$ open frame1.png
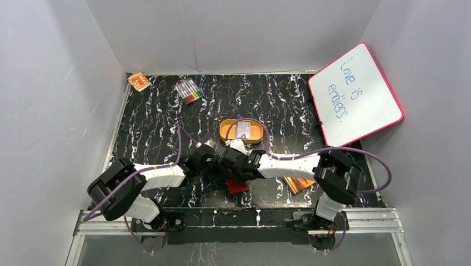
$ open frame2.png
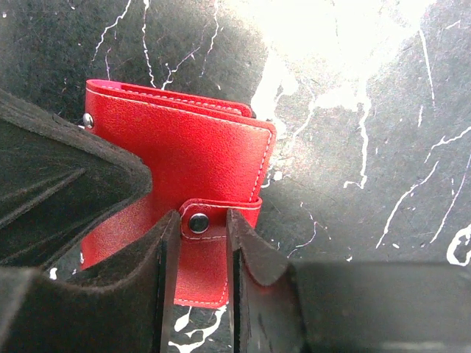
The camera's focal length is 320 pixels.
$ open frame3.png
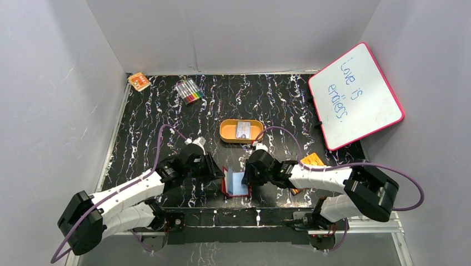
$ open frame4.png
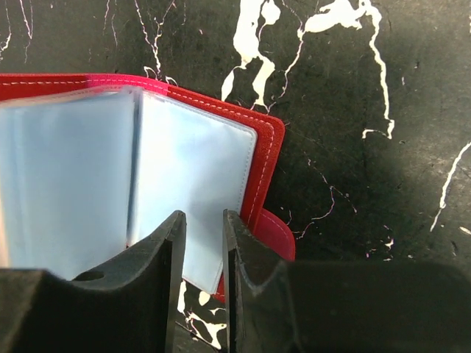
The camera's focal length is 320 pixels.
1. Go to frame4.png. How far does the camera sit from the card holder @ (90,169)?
The camera is 144 millimeters from the card holder @ (90,169).
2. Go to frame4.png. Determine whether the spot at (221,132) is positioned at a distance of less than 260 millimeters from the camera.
yes
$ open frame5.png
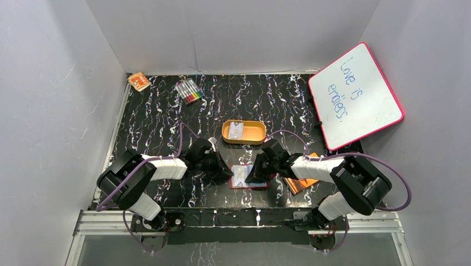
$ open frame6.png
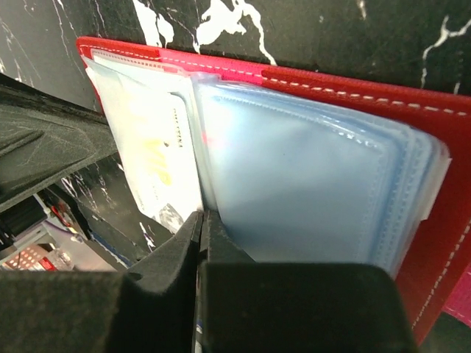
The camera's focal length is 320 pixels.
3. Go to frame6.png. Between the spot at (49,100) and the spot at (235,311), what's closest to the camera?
The spot at (235,311) is closest.
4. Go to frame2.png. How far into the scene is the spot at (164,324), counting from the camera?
Maybe 98 millimeters.
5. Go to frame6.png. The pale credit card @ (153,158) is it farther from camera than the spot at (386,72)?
yes
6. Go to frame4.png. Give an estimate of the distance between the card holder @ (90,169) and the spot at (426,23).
About 141 millimeters.
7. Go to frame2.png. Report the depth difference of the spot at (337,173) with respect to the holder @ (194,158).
The gap is 22 millimeters.
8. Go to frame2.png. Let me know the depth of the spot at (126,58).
About 133 millimeters.
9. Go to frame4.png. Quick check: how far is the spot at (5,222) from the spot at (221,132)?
Best guess: 95 millimeters.
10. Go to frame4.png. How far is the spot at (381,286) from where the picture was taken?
Roughly 33 millimeters.
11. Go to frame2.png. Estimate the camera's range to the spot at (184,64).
Maybe 136 millimeters.
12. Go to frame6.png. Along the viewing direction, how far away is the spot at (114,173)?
I'd say 212 millimeters.
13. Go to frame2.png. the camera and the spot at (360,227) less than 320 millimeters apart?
yes
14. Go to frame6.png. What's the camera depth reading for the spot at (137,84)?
Approximately 121 millimeters.
